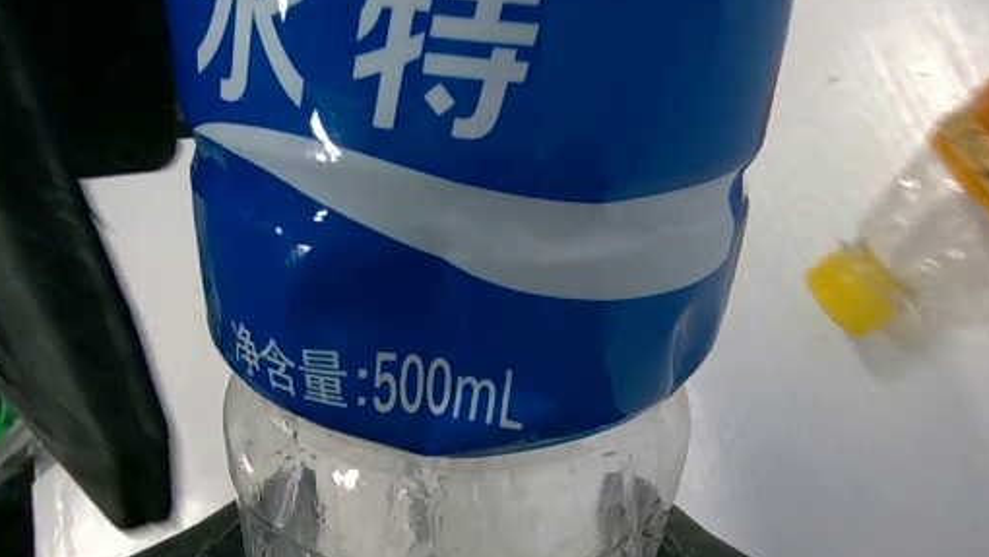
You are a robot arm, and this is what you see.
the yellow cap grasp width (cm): 3.1
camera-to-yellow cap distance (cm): 27.2
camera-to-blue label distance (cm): 7.0
